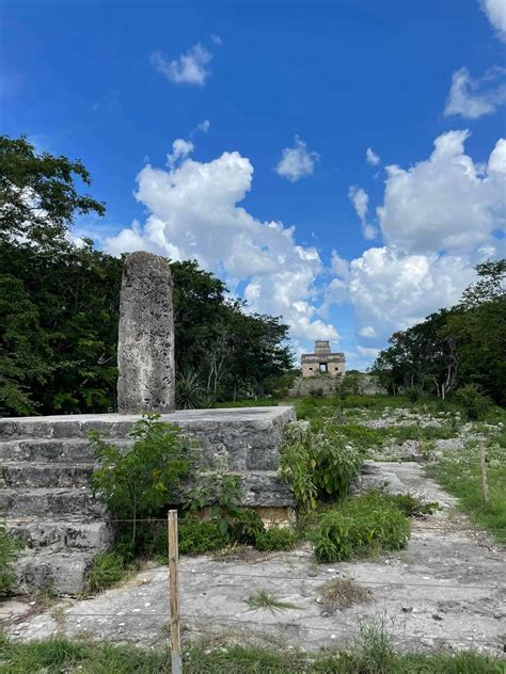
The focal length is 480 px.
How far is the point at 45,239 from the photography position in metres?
14.8

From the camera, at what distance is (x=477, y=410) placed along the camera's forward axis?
65.1 ft

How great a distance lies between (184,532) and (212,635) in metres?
1.66

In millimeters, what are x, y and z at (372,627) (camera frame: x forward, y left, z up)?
(2842, -709, -1734)

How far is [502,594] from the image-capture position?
353 cm

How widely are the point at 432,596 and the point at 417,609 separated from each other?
290 millimetres

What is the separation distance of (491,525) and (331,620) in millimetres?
3143

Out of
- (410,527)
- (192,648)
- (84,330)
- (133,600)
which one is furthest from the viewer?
(84,330)

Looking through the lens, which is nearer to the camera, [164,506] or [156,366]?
[164,506]

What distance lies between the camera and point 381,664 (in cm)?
250

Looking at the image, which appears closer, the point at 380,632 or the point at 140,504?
the point at 380,632

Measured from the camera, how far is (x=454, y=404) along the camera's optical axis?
2309cm

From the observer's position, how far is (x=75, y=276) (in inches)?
648

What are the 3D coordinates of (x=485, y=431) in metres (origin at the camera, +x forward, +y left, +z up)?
(15.15, -7.38, -3.00)

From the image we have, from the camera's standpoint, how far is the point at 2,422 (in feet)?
19.9

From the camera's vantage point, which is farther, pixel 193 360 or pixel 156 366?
pixel 193 360

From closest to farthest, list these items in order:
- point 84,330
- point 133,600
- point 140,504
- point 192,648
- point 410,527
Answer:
point 192,648 < point 133,600 < point 140,504 < point 410,527 < point 84,330

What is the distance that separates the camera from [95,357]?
631 inches

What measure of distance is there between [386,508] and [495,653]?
2.48m

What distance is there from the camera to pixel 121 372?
265 inches

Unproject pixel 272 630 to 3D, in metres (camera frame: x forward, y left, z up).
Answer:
(3.02, -0.12, -1.86)

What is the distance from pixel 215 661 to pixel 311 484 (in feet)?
8.63

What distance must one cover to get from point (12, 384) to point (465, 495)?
10687 millimetres
